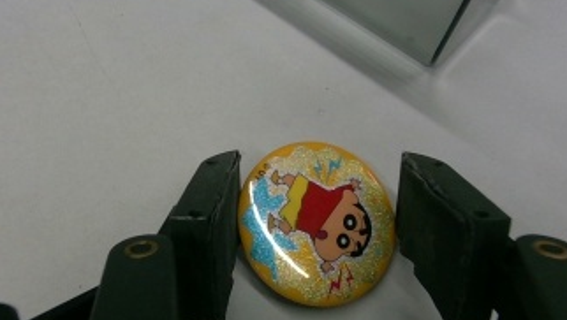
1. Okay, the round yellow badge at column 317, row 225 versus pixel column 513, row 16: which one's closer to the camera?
the round yellow badge at column 317, row 225
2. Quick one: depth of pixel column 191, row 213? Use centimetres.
6.8 cm
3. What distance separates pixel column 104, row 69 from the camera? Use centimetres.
13.3 cm
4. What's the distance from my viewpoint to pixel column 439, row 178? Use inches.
3.1 in
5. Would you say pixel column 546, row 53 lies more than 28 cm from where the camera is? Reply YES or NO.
NO
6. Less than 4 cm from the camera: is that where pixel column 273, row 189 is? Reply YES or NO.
NO
